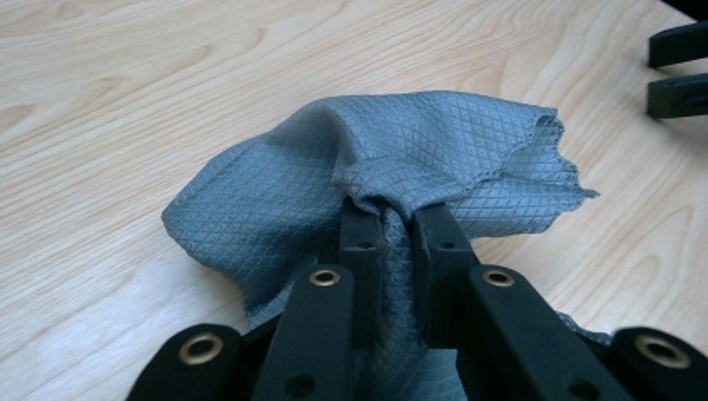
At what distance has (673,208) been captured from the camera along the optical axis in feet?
0.627

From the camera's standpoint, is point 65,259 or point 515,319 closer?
point 515,319

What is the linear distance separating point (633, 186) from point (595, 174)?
0.022m

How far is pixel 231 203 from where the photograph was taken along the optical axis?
9.8 centimetres

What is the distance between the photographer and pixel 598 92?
0.234m

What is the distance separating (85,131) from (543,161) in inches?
7.11

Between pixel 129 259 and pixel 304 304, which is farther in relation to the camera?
pixel 129 259

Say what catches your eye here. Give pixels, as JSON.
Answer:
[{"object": "grey cloth", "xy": [393, 159]}]

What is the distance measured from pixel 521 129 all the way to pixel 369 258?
78 mm

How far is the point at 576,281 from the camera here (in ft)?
0.513

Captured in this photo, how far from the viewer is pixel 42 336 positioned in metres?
0.112

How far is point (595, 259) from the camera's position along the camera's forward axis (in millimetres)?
164

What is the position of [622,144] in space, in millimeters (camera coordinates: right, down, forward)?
(158, -33, 211)

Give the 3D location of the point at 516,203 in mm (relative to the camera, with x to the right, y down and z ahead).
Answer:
(46, 1, 102)

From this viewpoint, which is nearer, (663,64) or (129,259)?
(129,259)

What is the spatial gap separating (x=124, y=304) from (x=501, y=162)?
0.132 metres

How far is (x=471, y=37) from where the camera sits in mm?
242

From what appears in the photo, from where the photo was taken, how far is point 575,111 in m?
0.219
